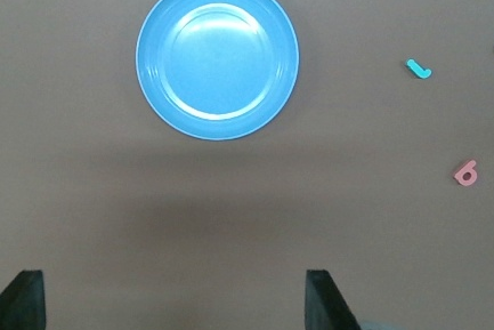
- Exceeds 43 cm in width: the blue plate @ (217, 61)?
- no
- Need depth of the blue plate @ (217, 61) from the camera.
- 21.8 in
